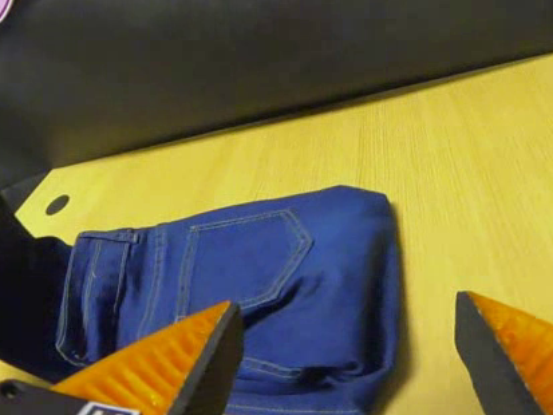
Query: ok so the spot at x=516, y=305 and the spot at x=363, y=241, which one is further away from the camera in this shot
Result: the spot at x=363, y=241
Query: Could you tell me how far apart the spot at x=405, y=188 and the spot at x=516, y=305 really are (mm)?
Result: 194 mm
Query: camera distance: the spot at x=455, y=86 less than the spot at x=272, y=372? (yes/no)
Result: no
